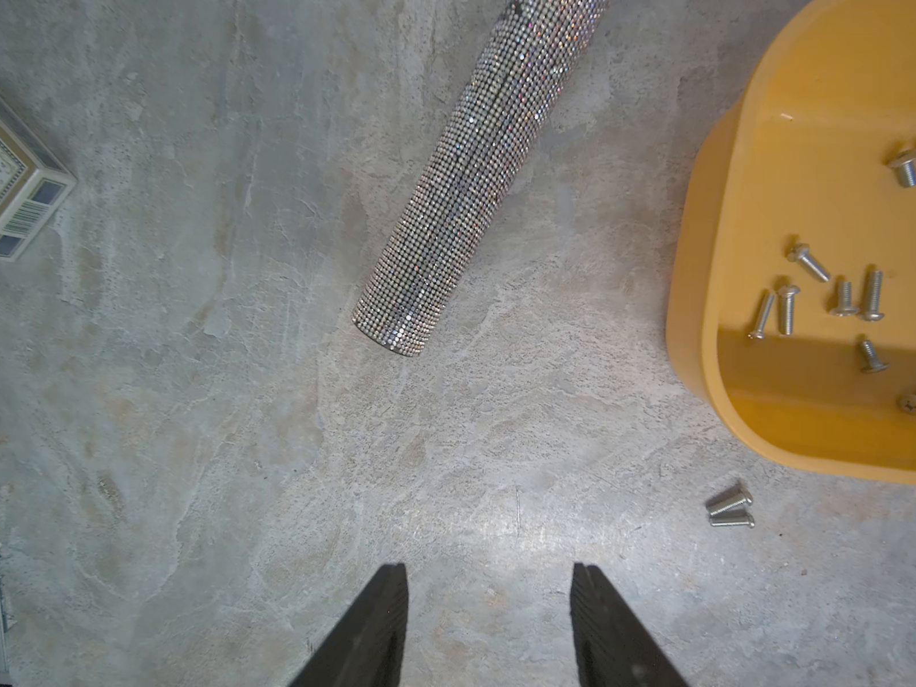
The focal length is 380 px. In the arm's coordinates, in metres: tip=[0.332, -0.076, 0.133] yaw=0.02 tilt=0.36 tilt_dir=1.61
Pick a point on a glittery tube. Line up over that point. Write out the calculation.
Glittery tube: at (542, 32)
Spot straight below the gripper: (496, 425)
Gap right in the picture ~ 0.020 m
Gap up in the picture ~ 0.165 m
Picture right, in the arm's axes = (cos(yaw), sin(yaw)) = (cos(0.02), sin(0.02)) = (1.000, 0.020)
Picture up, in the arm's axes = (-sin(yaw), cos(yaw)) = (-0.020, 1.000)
Move = gap right * picture right + gap up * picture up = 0.020 * (1.000, 0.020) + 0.165 * (-0.020, 1.000) = (0.017, 0.165) m
New position = tip + move = (0.332, -0.076) + (0.017, 0.165) = (0.349, 0.089) m
Length of the move = sqrt(0.017**2 + 0.165**2) = 0.166 m
Already lined up (within 0.02 m)? 0.166 >= 0.02, so no
